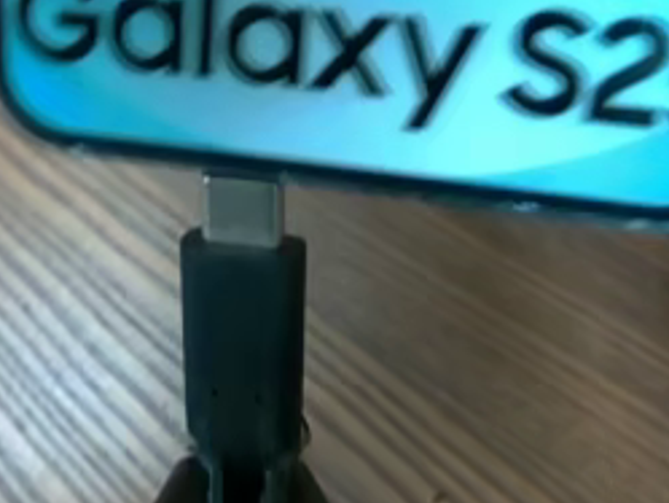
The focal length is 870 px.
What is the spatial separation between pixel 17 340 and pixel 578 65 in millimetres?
228

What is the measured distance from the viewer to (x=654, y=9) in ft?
0.229

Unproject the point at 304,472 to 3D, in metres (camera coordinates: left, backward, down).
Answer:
(0.003, -0.090, 0.022)

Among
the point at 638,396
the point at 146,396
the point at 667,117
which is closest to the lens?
the point at 667,117

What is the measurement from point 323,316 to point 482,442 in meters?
0.048

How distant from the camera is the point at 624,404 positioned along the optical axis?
0.653ft

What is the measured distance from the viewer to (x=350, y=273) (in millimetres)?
222

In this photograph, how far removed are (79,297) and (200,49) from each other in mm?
193

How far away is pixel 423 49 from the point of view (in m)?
0.073

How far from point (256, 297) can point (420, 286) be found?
0.128 m

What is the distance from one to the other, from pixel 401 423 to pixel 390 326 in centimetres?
2.3

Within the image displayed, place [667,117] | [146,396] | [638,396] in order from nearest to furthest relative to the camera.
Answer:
[667,117] < [638,396] < [146,396]

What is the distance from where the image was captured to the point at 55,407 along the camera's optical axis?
0.845ft

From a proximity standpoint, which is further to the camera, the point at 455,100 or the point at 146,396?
the point at 146,396

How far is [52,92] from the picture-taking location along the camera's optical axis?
7.7 centimetres

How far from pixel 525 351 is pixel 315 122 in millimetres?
142

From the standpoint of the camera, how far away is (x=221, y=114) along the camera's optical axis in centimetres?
7.6

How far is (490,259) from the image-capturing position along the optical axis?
0.209 metres

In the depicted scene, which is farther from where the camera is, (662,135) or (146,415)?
(146,415)

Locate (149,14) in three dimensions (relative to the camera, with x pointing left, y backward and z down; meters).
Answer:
(0.016, -0.074, -0.021)

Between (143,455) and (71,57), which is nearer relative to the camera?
(71,57)

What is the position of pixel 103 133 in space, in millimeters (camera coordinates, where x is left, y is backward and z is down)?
(21, -78, -11)

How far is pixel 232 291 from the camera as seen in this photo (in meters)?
0.091
